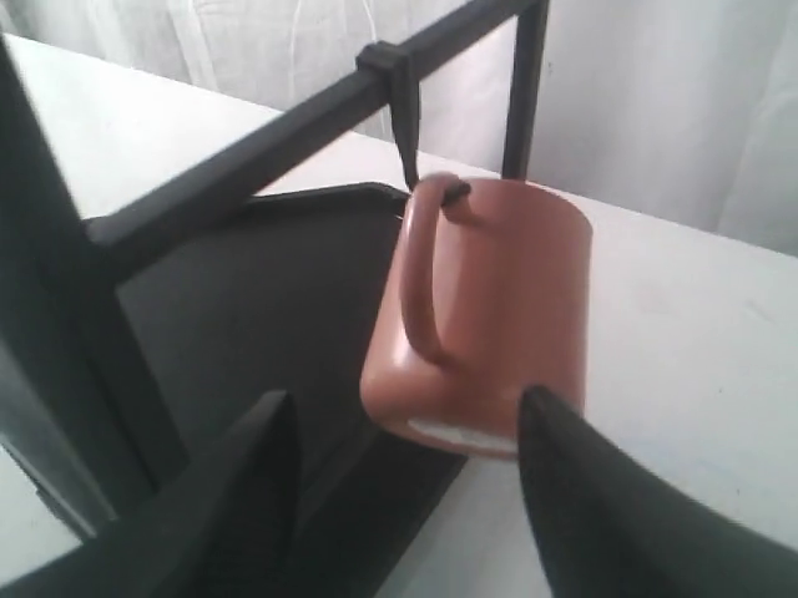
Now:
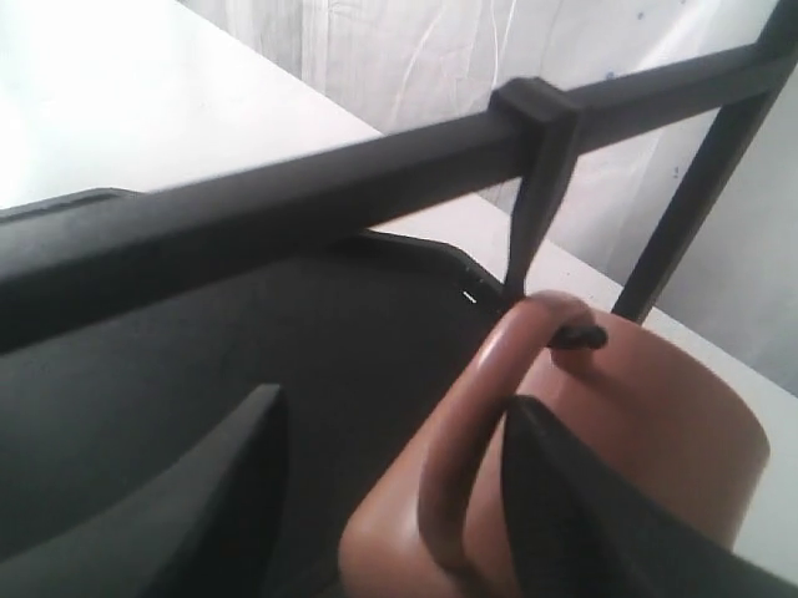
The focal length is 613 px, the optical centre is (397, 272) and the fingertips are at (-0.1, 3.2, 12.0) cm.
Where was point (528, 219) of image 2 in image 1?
[404, 135]
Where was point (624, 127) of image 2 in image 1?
[440, 58]
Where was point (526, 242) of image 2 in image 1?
[406, 147]
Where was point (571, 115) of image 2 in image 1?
[404, 59]
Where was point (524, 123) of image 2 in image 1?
[379, 72]
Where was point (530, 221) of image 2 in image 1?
[406, 135]
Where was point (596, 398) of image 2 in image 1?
[479, 236]
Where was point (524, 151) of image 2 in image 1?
[385, 90]
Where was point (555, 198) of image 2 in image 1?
[414, 115]
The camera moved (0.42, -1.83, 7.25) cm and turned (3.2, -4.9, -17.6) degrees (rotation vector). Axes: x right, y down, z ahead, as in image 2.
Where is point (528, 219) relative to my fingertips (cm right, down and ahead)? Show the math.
Same point in image 1: (404, 135)
Lens distortion: small
With the camera's turn undone = (404, 135) rotated by (-3.2, 4.9, 17.6) degrees = (491, 186)
Shift in x = 491 - 528 = -37 px
Pixels from centre = 491 - 397 = 94 px
Depth = (focal length * move right - pixels from centre * move ahead) / shift = (613 * 0.42 - 94 * 7.25) / (-37) = (257.46 - 681.5) / (-37) = -424.04 / (-37) = 11.5 cm
Right of the camera = (x - centre x) * depth / focal length = (528 - 397) * 11.5 / 613 = 2.5 cm
Down from the camera = (y - centre y) * depth / focal length = (219 - 272) * 11.5 / 613 = -1.0 cm
Offset = (right, down, depth) - fingertips = (2.5, -1.0, 11.5) - (-0.1, 3.2, 12.0) = (2.6, -4.2, -0.5) cm
Between the fingers? no
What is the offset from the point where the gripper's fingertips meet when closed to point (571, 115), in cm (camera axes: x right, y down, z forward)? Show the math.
Same point in image 1: (404, 59)
Lens distortion: small
With the camera's turn undone = (404, 59) rotated by (-3.2, 4.9, 17.6) degrees = (514, 114)
Shift in x = 514 - 571 = -57 px
Pixels from centre = 514 - 397 = 117 px
Depth = (focal length * move right - pixels from centre * move ahead) / shift = (613 * 0.42 - 117 * 7.25) / (-57) = (257.46 - 848.25) / (-57) = -590.79 / (-57) = 10.4 cm
Right of the camera = (x - centre x) * depth / focal length = (571 - 397) * 10.4 / 613 = 3.0 cm
Down from the camera = (y - centre y) * depth / focal length = (115 - 272) * 10.4 / 613 = -2.7 cm
Offset = (right, down, depth) - fingertips = (3.0, -2.7, 10.4) - (-0.1, 3.2, 12.0) = (3.1, -5.9, -1.6) cm
Between the fingers? no
